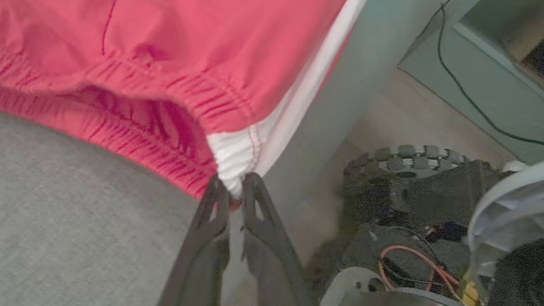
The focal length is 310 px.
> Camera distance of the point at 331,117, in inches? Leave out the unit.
9.9
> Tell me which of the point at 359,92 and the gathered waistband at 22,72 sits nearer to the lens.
gathered waistband at 22,72
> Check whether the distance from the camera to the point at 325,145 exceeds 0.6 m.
no
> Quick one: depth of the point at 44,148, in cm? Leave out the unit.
14.7
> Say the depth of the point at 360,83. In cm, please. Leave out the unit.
27.6
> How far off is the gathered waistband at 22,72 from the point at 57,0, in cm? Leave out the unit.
4.4
